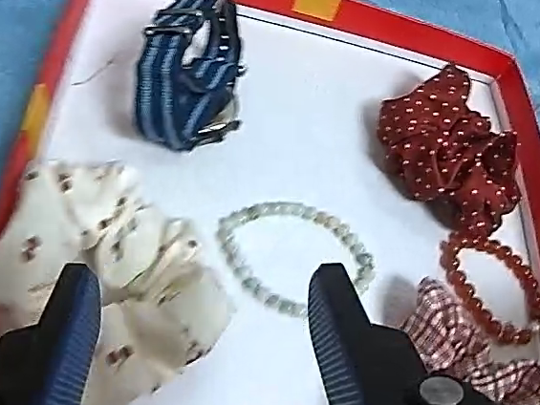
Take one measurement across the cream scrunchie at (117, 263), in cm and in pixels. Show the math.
Actual span ~ 7.8 cm
Edge pixels: (21, 190), (181, 373)
Span in pixels = sqrt((181 - 21)**2 + (373 - 190)**2) = 243 px
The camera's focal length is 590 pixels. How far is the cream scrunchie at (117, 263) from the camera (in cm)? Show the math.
Depth = focal length * actual span / span in pixels = 590 * 7.8 / 243 = 18.9 cm
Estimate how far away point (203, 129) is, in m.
0.258
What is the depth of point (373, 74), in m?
0.322
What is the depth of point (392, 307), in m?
0.237
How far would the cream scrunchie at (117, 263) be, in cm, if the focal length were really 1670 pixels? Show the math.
Depth = focal length * actual span / span in pixels = 1670 * 7.8 / 243 = 53.6 cm
